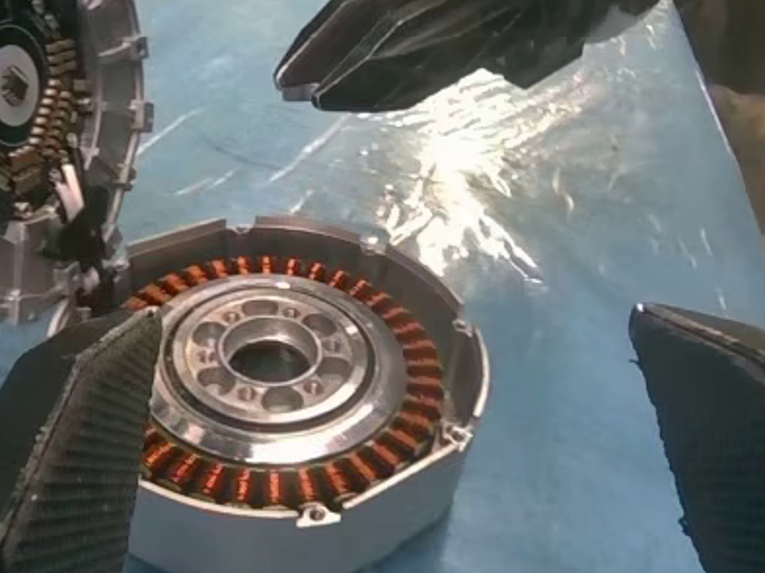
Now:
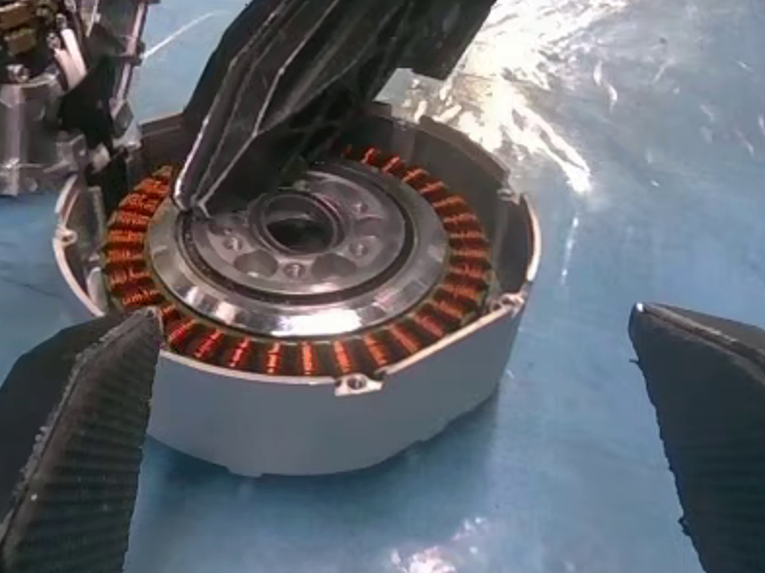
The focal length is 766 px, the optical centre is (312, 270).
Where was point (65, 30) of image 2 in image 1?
[66, 164]
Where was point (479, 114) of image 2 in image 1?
[447, 221]
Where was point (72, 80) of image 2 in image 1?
[71, 213]
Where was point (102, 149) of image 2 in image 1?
[92, 272]
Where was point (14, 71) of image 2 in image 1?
[20, 208]
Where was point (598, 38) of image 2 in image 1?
[556, 144]
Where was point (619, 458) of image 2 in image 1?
[572, 572]
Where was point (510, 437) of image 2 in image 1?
[473, 551]
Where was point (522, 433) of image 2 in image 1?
[483, 547]
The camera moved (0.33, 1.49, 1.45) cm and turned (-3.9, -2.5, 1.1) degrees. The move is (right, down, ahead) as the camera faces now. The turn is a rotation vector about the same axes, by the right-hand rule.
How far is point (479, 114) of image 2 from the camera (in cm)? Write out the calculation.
In image 1: (447, 221)
Lens distortion: small
Without the rotation = (447, 221) rotated by (3.9, 2.5, -1.1) degrees = (481, 165)
Shift in y = 165 - 114 = 51 px
Pixels from centre = 165 - 270 = -105 px
Depth = (focal length * move down - pixels from centre * move ahead) / shift = (766 * 1.49 - (-105) * 1.45) / 51 = (1141.34 - (-152.25)) / 51 = 1293.59 / 51 = 25.4 cm
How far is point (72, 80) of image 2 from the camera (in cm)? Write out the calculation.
In image 1: (71, 213)
Lens distortion: small
Without the rotation = (71, 213) rotated by (3.9, 2.5, -1.1) degrees = (104, 166)
Shift in y = 166 - 80 = 86 px
Pixels from centre = 166 - 270 = -104 px
Depth = (focal length * move down - pixels from centre * move ahead) / shift = (766 * 1.49 - (-104) * 1.45) / 86 = (1141.34 - (-150.8)) / 86 = 1292.14 / 86 = 15.0 cm
